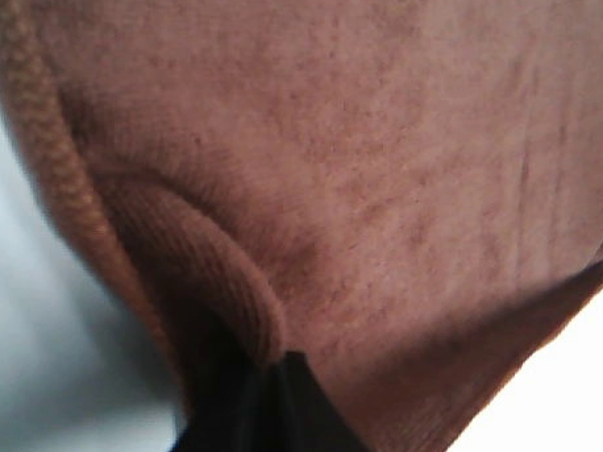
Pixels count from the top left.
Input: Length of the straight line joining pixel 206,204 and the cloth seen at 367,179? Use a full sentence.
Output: Pixel 206,204 and the cloth seen at 367,179 sit about 5 cm from each other.
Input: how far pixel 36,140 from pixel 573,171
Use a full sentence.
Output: The direct distance between pixel 36,140 and pixel 573,171 works out to 22 cm.
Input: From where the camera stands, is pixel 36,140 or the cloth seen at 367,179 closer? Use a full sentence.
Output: Between the cloth seen at 367,179 and pixel 36,140, the nearer to the camera turns out to be pixel 36,140.
